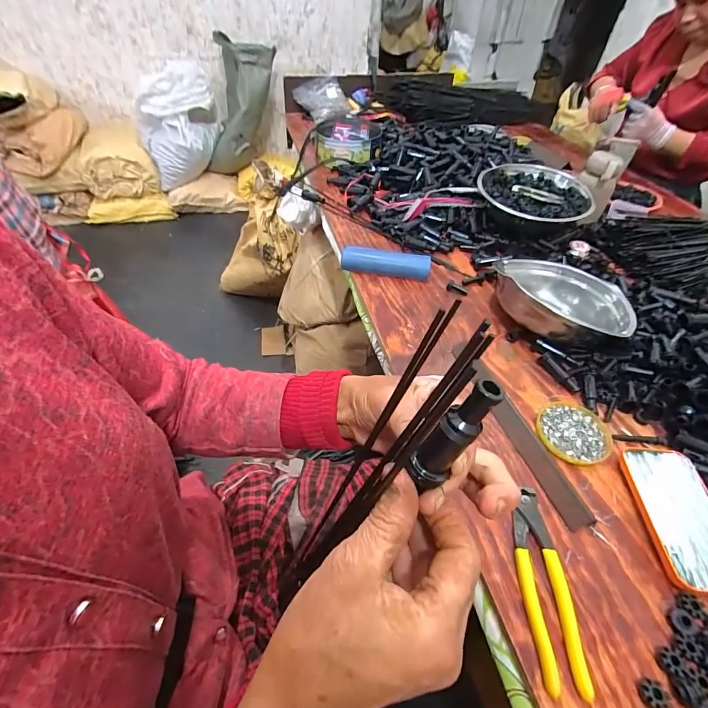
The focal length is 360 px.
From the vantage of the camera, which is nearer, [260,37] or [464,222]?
[464,222]

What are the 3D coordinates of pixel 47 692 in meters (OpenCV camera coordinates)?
(-0.127, 0.140, 0.151)

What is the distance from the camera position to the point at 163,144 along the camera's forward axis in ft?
6.84

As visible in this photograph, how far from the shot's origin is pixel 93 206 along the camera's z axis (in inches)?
84.22

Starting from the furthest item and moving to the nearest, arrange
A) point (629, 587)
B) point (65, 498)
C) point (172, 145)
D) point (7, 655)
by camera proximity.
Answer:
1. point (172, 145)
2. point (629, 587)
3. point (65, 498)
4. point (7, 655)

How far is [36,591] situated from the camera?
0.508ft

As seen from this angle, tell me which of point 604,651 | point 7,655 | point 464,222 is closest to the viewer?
point 7,655

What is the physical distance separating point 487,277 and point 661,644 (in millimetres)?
538

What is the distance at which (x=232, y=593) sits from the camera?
38.6 centimetres

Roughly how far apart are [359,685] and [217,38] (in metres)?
2.72

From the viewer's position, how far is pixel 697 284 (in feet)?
2.12

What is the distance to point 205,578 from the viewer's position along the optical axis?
355 mm

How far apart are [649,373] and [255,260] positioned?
52.24 inches

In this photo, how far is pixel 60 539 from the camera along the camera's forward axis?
17.2cm

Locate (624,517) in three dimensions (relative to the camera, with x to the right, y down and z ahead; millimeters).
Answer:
(294, 177, 393)

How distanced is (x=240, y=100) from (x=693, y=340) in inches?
98.11

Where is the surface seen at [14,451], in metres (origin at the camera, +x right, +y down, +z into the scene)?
(-0.152, 0.044, 0.162)

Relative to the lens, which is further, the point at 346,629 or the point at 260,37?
the point at 260,37

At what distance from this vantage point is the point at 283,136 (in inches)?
99.58

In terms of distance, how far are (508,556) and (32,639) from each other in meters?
0.37

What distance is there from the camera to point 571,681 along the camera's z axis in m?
0.30

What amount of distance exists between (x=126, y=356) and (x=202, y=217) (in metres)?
2.36

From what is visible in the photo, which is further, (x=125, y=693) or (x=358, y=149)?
(x=358, y=149)
